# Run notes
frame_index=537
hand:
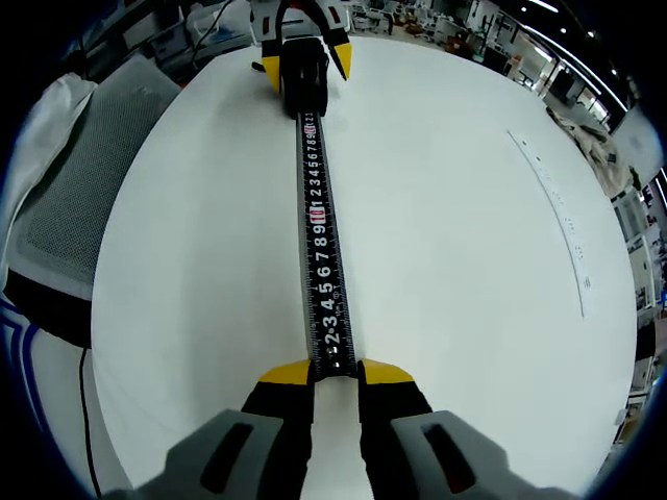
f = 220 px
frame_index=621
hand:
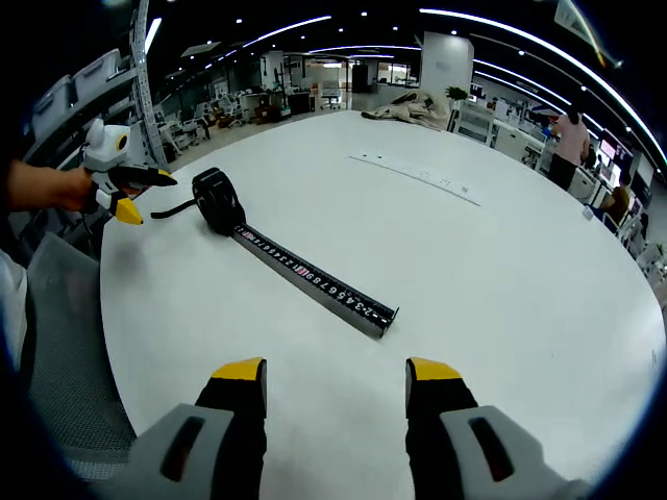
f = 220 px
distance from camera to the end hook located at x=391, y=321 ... 7 in
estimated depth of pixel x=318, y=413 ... 6 in
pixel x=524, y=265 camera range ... 10 in
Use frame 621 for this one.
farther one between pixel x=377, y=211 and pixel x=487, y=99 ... Pixel x=487, y=99
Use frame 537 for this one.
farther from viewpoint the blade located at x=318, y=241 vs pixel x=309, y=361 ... The blade located at x=318, y=241
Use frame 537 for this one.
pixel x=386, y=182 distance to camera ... 7 in
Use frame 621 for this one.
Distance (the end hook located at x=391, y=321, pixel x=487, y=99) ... 234 in
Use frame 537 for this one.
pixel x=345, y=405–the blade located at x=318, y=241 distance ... 4 in
